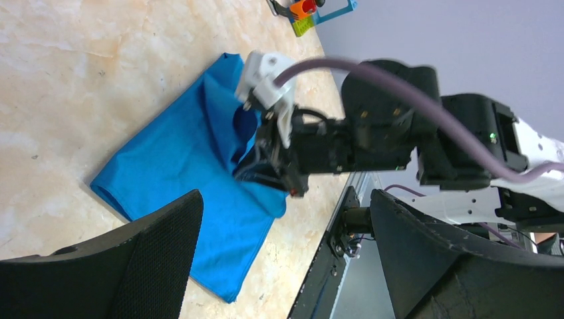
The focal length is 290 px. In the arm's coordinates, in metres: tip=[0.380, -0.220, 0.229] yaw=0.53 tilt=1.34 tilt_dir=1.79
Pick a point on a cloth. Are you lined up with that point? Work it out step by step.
Cloth: at (181, 157)
Spot straight below the gripper: (108, 221)
Offset right in the image ≈ 0.066 m
Offset up in the image ≈ 0.081 m
Image right, in the arm's axes = (cos(yaw), sin(yaw)) = (cos(0.53), sin(0.53)) = (0.863, 0.506)
Image up, in the arm's axes = (-sin(yaw), cos(yaw)) = (-0.506, 0.863)
Move = offset right × image right + offset up × image up = 0.066 × (0.863, 0.506) + 0.081 × (-0.506, 0.863) = (0.016, 0.103) m
Target = tip + move = (0.380, -0.220) + (0.016, 0.103) = (0.396, -0.117) m
Length of the move = √(0.016² + 0.103²) = 0.104 m
Lined up (within 0.02 m)? 0.104 ≥ 0.02, so no
